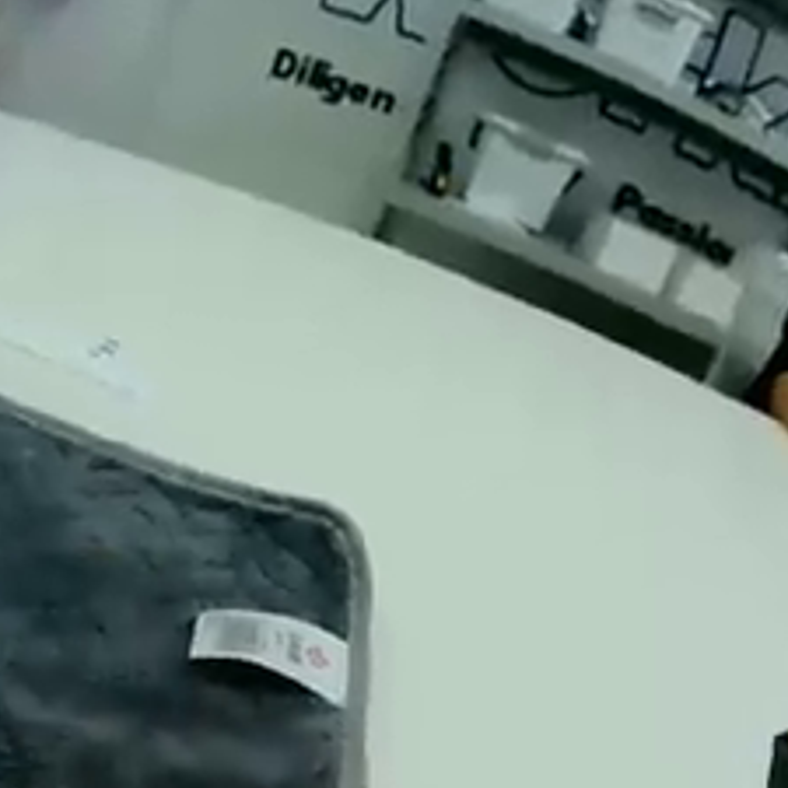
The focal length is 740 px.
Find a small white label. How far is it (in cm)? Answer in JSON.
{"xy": [292, 646], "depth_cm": 22.1}
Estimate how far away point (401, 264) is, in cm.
87.4
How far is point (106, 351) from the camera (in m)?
0.403
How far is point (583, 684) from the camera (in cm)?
28.2
